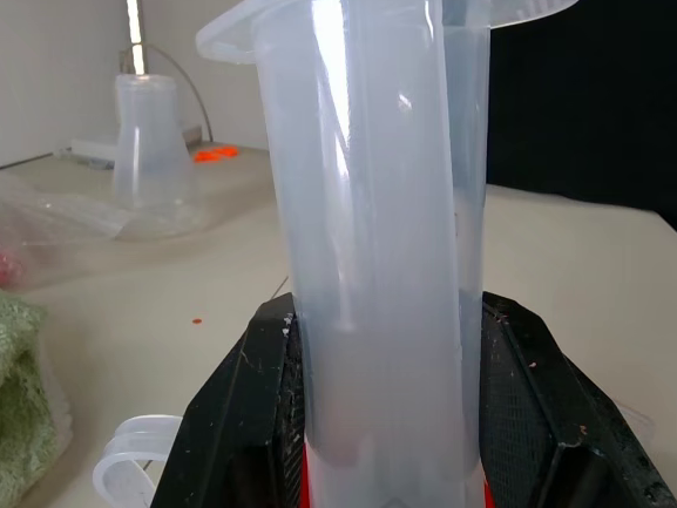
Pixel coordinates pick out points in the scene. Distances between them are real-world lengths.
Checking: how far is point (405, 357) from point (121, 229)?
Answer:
It's about 0.39 m.
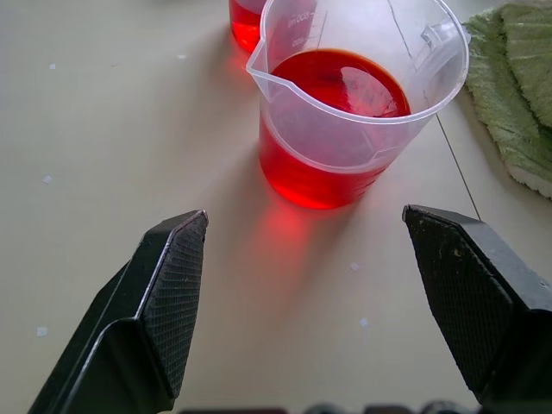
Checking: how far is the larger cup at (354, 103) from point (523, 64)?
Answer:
It's about 0.16 m.
